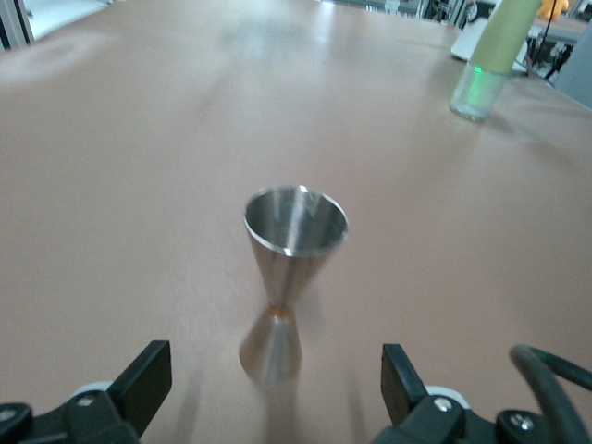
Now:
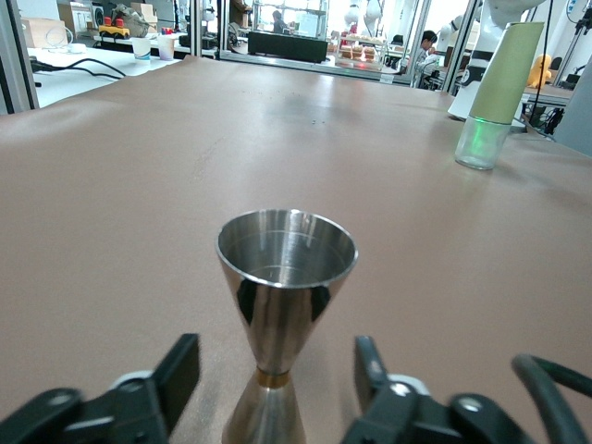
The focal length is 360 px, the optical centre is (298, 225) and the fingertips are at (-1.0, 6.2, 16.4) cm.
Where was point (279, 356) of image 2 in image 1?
[286, 296]
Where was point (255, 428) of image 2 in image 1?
[266, 346]
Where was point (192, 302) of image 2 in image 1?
[208, 247]
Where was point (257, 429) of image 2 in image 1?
[267, 346]
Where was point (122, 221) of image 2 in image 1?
[134, 170]
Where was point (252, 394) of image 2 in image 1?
[263, 322]
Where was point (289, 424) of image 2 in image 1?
[291, 344]
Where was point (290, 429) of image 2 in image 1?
[292, 347]
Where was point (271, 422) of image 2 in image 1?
[278, 342]
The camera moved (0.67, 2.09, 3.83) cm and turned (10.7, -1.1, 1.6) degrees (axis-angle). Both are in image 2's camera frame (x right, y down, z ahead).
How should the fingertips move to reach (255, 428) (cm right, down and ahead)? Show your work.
In image 1: (266, 346)
Lens distortion: small
Corrected for the turn = (266, 346) rotated by (-10.7, 1.1, -1.6) degrees = (275, 427)
Parallax in x = 275 - 255 = 20 px
Pixels from centre = 275 - 298 = -23 px
Depth = (focal length * move right - pixels from centre * move ahead) / parallax = (360 * 0.67 - (-23) * 3.83) / 20 = (241.2 - (-88.09)) / 20 = 329.29 / 20 = 16.5 cm
Right of the camera = (x - centre x) * depth / focal length = (255 - 298) * 16.5 / 360 = -2.0 cm
Down from the camera = (y - centre y) * depth / focal length = (428 - 225) * 16.5 / 360 = 9.3 cm
From the fingertips = (right, down, depth) - fingertips = (-2.0, 9.3, 16.5) - (-1.0, 6.2, 16.4) = (-1.0, 3.1, 0.1) cm
Is that point where the fingertips would close? no
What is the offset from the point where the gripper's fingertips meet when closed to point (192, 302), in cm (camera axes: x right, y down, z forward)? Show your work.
In image 1: (208, 247)
Lens distortion: small
Corrected for the turn = (208, 247) rotated by (-10.7, 1.1, -1.6) degrees = (214, 318)
Parallax in x = 214 - 192 = 22 px
Pixels from centre = 214 - 298 = -84 px
Depth = (focal length * move right - pixels from centre * move ahead) / parallax = (360 * 0.67 - (-84) * 3.83) / 22 = (241.2 - (-321.72)) / 22 = 562.92 / 22 = 25.6 cm
Right of the camera = (x - centre x) * depth / focal length = (192 - 298) * 25.6 / 360 = -7.5 cm
Down from the camera = (y - centre y) * depth / focal length = (302 - 225) * 25.6 / 360 = 5.5 cm
From the fingertips = (right, down, depth) - fingertips = (-7.5, 5.5, 25.6) - (-1.0, 6.2, 16.4) = (-6.5, -0.7, 9.2) cm
Is that point where the fingertips would close? no
